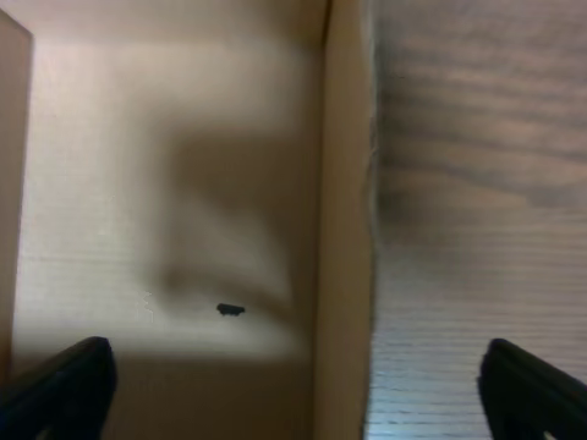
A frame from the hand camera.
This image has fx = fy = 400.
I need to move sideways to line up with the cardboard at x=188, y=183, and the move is 47 millimetres left.
